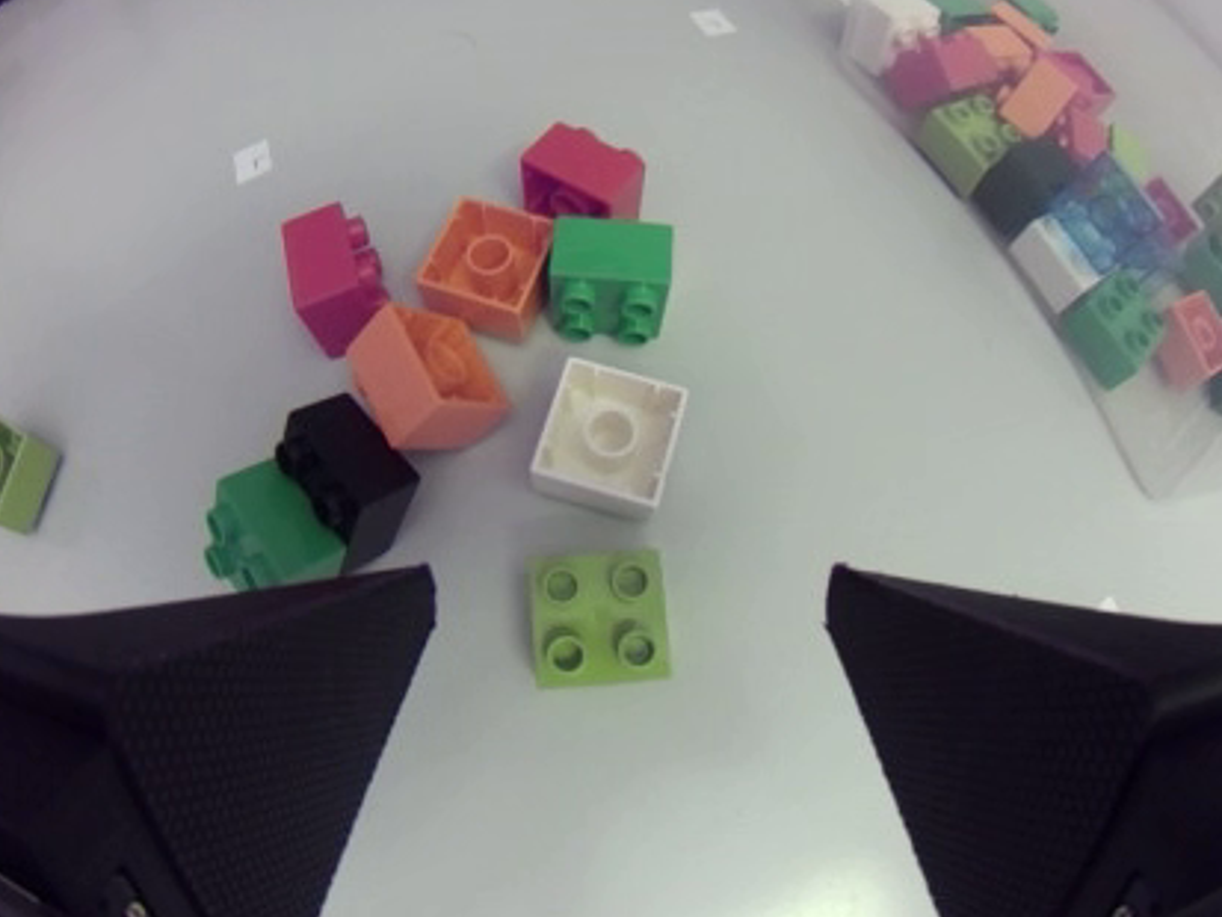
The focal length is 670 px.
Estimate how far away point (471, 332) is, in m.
0.194
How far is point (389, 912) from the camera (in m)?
0.133
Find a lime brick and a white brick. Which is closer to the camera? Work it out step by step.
Lime brick: at (602, 616), depth ≈ 15.0 cm
White brick: at (613, 436), depth ≈ 17.1 cm
Depths: 15.0 < 17.1
Answer: lime brick
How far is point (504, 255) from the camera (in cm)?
18.5
